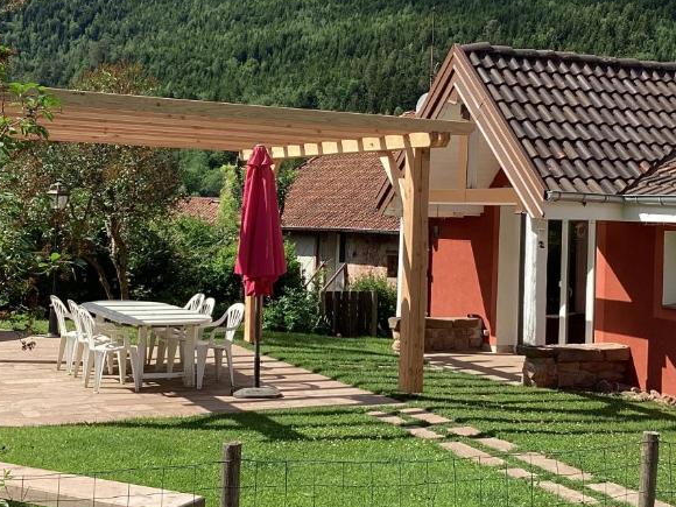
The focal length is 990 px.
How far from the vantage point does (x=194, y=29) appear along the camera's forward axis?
6858 cm

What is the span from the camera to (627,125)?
1350 centimetres

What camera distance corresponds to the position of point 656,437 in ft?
13.8

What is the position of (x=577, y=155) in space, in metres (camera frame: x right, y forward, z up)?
(3.05, 12.56, 1.25)

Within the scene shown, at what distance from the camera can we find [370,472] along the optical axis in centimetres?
757

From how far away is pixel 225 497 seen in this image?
3.92 metres

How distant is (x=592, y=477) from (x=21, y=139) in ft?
16.7

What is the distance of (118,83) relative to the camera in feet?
67.7

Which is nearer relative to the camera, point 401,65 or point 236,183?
point 236,183

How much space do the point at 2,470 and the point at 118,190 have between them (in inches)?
543

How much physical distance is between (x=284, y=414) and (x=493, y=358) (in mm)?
5804

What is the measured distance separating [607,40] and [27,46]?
30.5m

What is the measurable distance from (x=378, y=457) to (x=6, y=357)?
7.10 meters

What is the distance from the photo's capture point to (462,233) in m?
17.0

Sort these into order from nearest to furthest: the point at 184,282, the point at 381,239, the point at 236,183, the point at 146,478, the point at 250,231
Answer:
the point at 146,478, the point at 250,231, the point at 184,282, the point at 381,239, the point at 236,183

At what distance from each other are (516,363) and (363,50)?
47.8 meters

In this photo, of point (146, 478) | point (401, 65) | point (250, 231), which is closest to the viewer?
point (146, 478)

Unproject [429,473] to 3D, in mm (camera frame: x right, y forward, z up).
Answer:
(693, 7576, -1661)

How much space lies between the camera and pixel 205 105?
387 inches

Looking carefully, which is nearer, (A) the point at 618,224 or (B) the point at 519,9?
(A) the point at 618,224

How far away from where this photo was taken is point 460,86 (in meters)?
14.0

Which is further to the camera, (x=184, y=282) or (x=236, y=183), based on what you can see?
(x=236, y=183)

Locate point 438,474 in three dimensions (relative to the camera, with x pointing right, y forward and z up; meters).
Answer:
(0.76, 7.55, -1.66)
